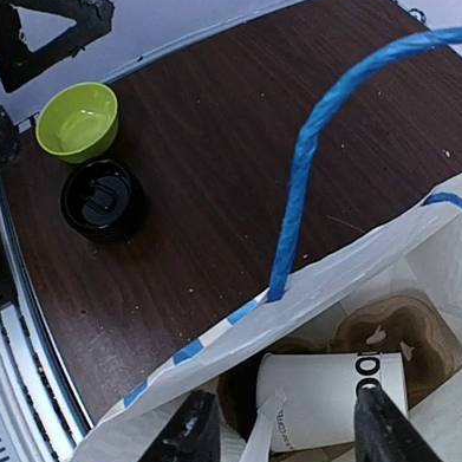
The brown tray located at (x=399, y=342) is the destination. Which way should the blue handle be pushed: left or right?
right
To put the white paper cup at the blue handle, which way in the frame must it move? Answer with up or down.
up
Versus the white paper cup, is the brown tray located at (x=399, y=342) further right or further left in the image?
right
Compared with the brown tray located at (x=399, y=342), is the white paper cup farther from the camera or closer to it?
closer
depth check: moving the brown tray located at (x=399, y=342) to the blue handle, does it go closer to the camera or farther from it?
closer
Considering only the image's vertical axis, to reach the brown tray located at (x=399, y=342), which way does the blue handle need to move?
down
